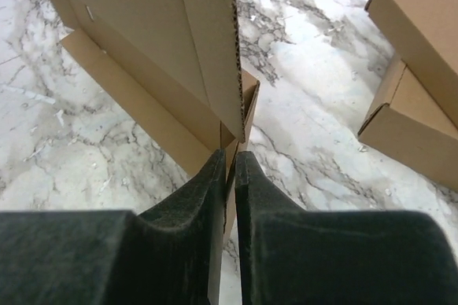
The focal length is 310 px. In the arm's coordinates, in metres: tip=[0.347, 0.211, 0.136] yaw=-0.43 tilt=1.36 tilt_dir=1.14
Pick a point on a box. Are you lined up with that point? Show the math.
Box: at (406, 126)
Where the gripper would land if lowered straight down: (238, 208)
Offset right in the picture ≈ 0.128 m
Offset up in the picture ≈ 0.048 m
Picture right, in the arm's axes = (cos(yaw), sin(yaw)) = (cos(-0.43), sin(-0.43)) = (0.909, -0.417)
Picture up, in the arm's axes = (-sin(yaw), cos(yaw)) = (0.417, 0.909)
Move = offset right * picture right + offset up * picture up = 0.128 * (0.909, -0.417) + 0.048 * (0.417, 0.909) = (0.136, -0.010) m
Target = tip + move = (0.347, 0.211) + (0.136, -0.010) = (0.483, 0.201) m
Length of the move = sqrt(0.136^2 + (-0.010)^2) = 0.136 m
Lined up (within 0.02 m)? 0.136 >= 0.02, so no
